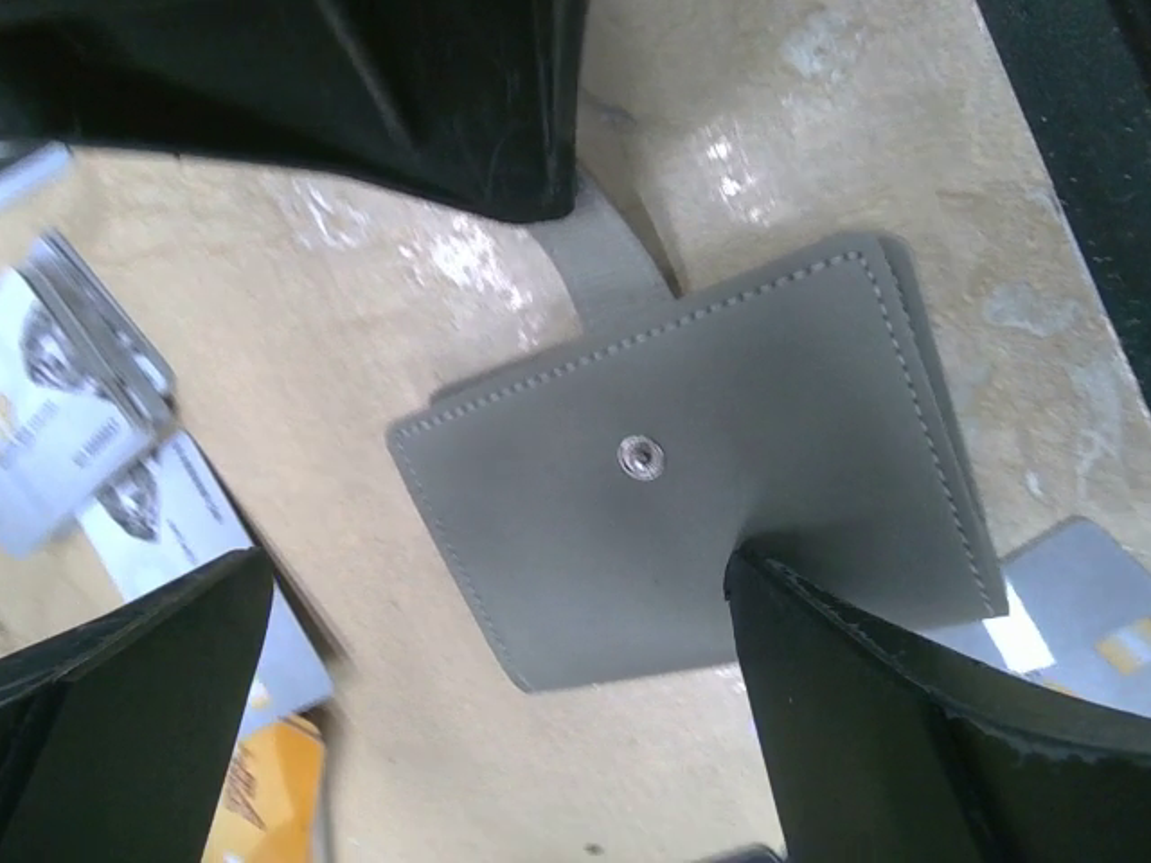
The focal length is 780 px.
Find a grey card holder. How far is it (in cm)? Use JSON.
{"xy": [734, 421], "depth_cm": 14.3}
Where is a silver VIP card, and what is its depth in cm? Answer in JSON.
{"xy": [29, 423], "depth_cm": 21.9}
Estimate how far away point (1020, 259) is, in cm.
13.1
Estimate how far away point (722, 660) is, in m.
0.16
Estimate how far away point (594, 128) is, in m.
0.15
